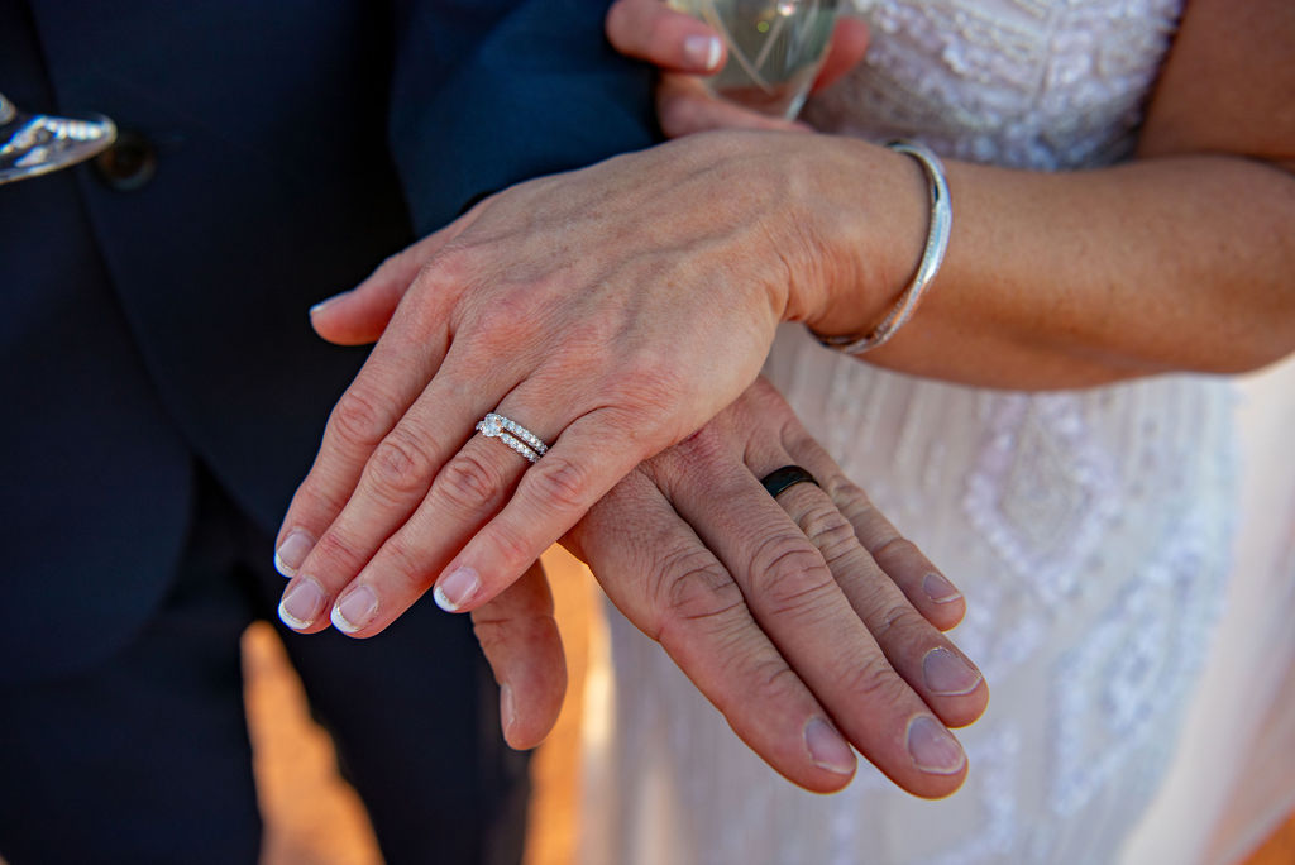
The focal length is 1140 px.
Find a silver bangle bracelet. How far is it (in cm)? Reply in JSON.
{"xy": [926, 263], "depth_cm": 32.6}
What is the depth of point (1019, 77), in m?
0.387
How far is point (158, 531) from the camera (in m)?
0.454
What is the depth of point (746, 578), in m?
0.278
